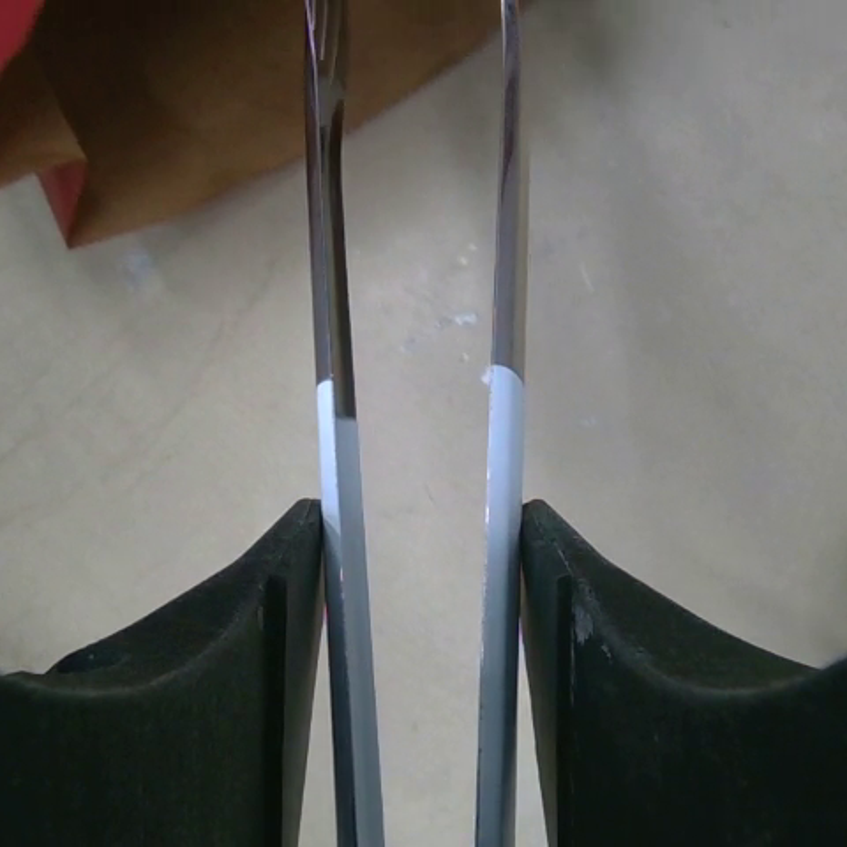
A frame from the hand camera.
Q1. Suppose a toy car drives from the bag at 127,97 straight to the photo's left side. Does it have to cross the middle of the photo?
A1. No.

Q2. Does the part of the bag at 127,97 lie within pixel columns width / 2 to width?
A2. No.

